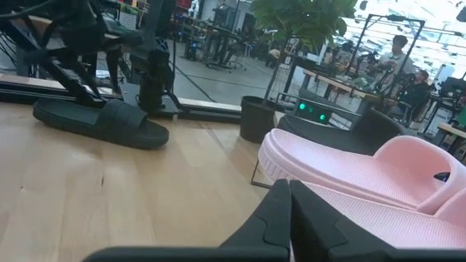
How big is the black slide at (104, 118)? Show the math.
Actual span ≈ 24.6 cm
Edges: (37, 101), (168, 135)
Span in the image = √((168 - 37)² + (135 - 101)²) = 135 px
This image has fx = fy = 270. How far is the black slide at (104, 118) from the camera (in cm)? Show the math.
Depth = focal length × actual span / span in the image = 270 × 24.6 / 135 = 49.2 cm
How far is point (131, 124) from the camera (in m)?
0.497
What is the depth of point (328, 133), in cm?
32.5
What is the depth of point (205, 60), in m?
4.626
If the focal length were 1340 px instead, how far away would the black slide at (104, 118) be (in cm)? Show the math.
Depth = focal length × actual span / span in the image = 1340 × 24.6 / 135 = 244.2 cm
